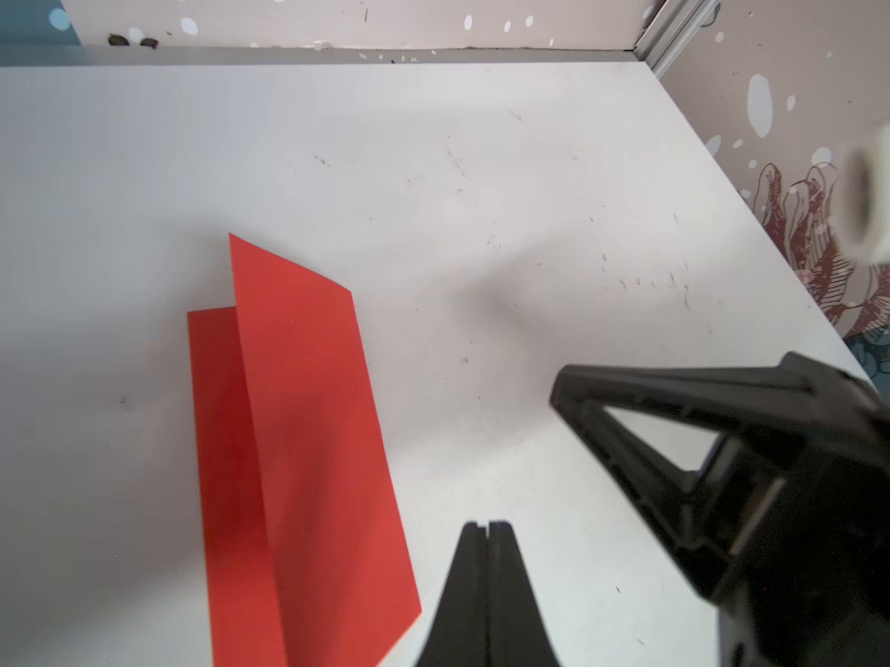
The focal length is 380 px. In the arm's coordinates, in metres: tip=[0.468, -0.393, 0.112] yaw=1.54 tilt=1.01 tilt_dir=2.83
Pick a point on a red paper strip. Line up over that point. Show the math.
Red paper strip: at (244, 612)
Where the gripper would land: (410, 536)
Gap right in the picture ≈ -0.060 m
Gap up in the picture ≈ -0.023 m
Picture right, in the arm's axes = (cos(yaw), sin(yaw)) = (cos(1.54), sin(1.54)) = (0.031, 1.000)
Picture up, in the arm's axes = (-sin(yaw), cos(yaw)) = (-1.000, 0.031)
Move = gap right × picture right + gap up × picture up = -0.060 × (0.031, 1.000) + (-0.023) × (-1.000, 0.031) = (0.021, -0.061) m
Target = tip + move = (0.468, -0.393) + (0.021, -0.061) = (0.489, -0.454) m
Length of the move = √(0.021² + (-0.061)²) = 0.065 m
Lined up before moving (within 0.02 m)? 0.065 ≥ 0.02, so no
